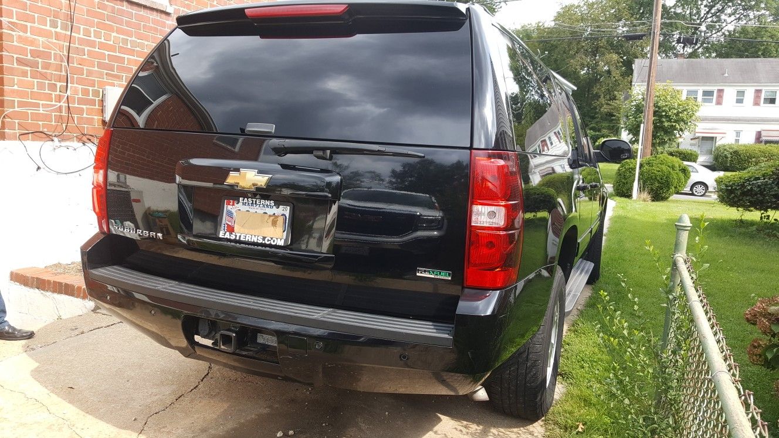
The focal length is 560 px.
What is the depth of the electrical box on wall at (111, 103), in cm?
545.7
